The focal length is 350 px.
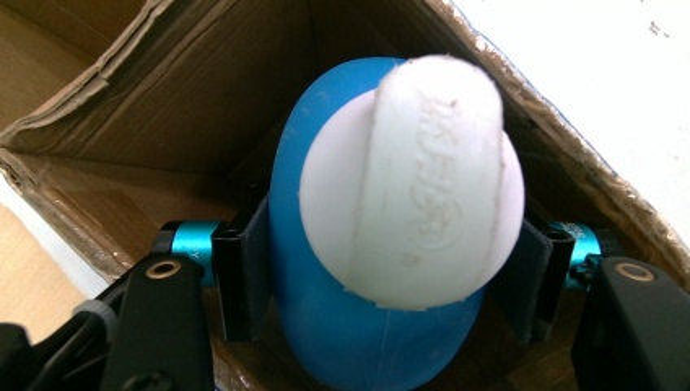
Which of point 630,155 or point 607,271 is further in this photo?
point 630,155

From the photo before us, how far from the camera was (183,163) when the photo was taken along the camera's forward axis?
15.7 cm

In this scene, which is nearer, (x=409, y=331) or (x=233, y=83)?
(x=409, y=331)

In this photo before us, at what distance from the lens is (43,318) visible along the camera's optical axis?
246 mm

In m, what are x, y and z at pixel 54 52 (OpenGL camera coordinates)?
(-0.124, 0.061, -0.149)

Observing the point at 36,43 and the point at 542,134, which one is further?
the point at 36,43

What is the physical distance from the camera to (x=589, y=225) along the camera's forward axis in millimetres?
83

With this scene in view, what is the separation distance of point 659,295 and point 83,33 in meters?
0.241

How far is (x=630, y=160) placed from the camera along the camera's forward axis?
0.240 meters

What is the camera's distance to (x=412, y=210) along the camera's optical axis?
61mm

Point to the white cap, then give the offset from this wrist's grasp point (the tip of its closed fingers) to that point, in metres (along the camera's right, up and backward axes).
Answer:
[383, 245], offset (-0.003, -0.007, 0.048)

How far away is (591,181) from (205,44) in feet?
0.347

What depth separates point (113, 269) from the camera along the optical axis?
6.6 cm

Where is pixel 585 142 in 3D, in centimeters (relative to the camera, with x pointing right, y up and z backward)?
(5.2, 1.2, -7.7)

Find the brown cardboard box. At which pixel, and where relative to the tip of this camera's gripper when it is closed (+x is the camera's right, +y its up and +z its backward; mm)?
(165,106), offset (-65, 29, 4)

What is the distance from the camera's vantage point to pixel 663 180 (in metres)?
0.240

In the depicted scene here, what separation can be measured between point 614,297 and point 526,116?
41 mm

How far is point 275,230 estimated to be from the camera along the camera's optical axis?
8.5 centimetres

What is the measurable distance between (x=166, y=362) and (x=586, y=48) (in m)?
0.298
